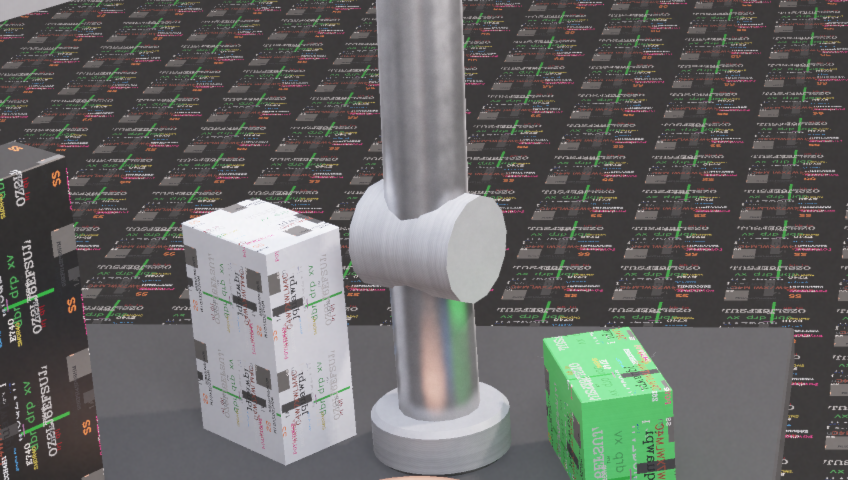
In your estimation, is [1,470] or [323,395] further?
[323,395]

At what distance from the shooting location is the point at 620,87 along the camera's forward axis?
4.717 m

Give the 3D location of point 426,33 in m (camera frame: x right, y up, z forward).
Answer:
(0.002, 0.137, 1.831)

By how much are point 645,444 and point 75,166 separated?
2.781 m

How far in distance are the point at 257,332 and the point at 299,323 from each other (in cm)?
3.0

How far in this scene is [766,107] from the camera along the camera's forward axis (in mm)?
4566

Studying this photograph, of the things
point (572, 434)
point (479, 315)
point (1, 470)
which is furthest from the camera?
point (479, 315)

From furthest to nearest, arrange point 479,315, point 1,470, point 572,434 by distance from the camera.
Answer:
point 479,315 → point 572,434 → point 1,470

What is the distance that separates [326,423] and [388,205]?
18.3 cm

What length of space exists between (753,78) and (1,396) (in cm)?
310.6

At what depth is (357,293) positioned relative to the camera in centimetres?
392.7

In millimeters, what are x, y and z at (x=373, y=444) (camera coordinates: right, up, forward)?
(-36, -145, 1954)

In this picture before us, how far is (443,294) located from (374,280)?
0.057m

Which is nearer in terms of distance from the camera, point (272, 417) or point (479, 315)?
point (272, 417)

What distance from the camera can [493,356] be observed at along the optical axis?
211.0 centimetres

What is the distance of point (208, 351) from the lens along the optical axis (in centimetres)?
198.6

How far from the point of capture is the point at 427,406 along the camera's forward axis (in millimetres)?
1921

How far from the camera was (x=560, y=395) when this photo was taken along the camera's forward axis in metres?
1.899

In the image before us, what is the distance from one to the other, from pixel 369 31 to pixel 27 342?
3.411 meters

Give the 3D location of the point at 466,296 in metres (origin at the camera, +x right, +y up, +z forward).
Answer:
(0.029, -0.039, 1.882)

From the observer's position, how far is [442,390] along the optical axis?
1916mm

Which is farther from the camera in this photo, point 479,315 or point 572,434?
point 479,315

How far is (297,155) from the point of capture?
177.23 inches
